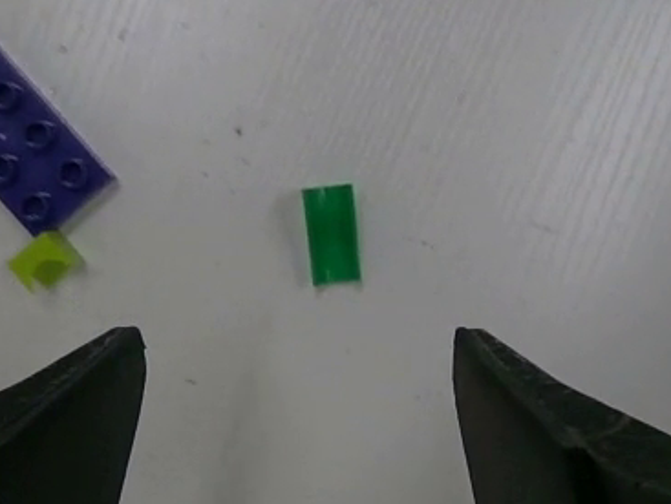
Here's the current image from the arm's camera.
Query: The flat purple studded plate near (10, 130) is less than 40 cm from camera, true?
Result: Yep
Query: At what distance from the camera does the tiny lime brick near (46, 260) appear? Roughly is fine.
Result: About 22 cm
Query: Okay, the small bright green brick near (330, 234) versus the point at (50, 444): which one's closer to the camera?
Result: The point at (50, 444)
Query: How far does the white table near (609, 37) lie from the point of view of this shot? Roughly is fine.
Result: About 24 cm
